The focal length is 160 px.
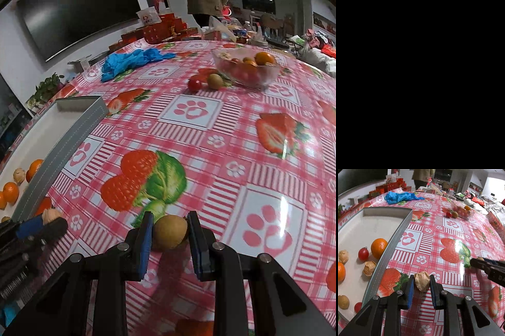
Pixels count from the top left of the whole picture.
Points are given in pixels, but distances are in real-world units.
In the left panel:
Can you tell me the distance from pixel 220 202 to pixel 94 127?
0.712 feet

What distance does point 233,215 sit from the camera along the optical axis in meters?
0.120

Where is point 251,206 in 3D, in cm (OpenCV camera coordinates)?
(7.2, 3.2, 12.0)

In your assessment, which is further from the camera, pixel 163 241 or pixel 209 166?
pixel 209 166

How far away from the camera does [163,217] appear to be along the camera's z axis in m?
0.105

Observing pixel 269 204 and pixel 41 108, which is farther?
pixel 41 108

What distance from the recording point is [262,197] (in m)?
0.122

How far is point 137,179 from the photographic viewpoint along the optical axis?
16.1 centimetres

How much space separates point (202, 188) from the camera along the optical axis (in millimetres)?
141

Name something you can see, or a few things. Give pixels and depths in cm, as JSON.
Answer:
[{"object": "smooth brown round fruit", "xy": [170, 232], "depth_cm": 9.7}, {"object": "bowl", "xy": [246, 68], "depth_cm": 18.5}, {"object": "tomato", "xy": [194, 84], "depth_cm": 22.0}, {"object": "gloves", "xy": [132, 62], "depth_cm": 35.0}, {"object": "tray wall", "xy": [70, 145], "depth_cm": 20.3}]

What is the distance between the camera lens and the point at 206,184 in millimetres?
142

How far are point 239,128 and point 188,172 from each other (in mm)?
85

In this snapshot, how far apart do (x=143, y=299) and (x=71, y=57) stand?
2191 mm

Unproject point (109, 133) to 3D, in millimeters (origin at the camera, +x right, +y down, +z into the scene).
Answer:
(-84, -51, 216)

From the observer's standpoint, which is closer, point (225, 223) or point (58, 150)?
point (225, 223)

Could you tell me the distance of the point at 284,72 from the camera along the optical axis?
0.244 meters

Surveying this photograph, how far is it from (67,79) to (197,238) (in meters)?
2.097

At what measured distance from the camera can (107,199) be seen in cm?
15.5
